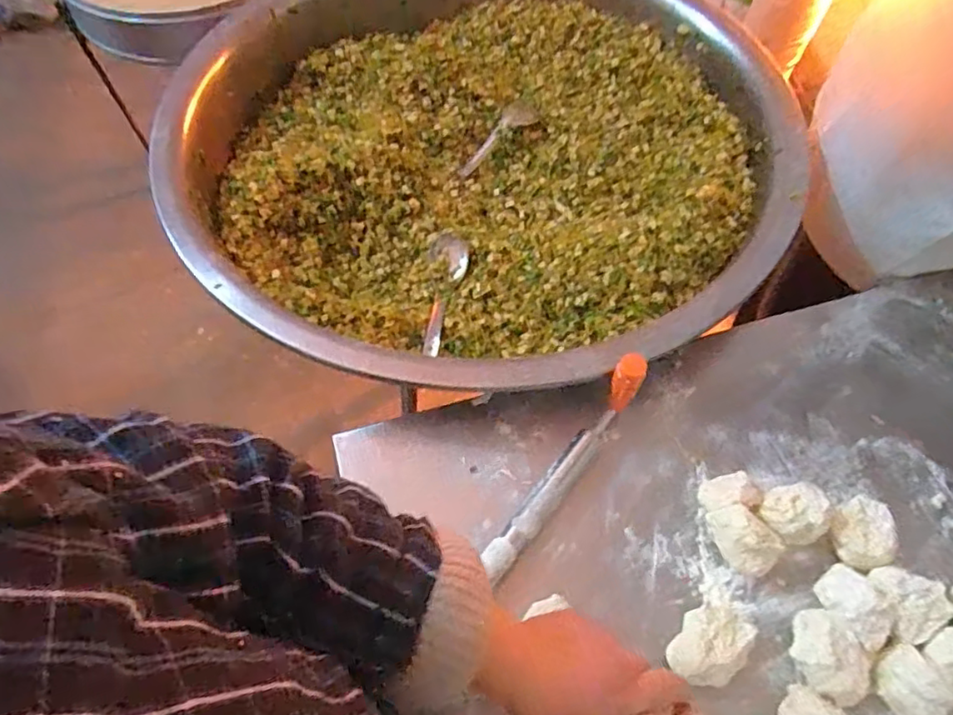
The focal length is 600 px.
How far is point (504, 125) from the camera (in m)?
0.796
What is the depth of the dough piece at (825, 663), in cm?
46.6
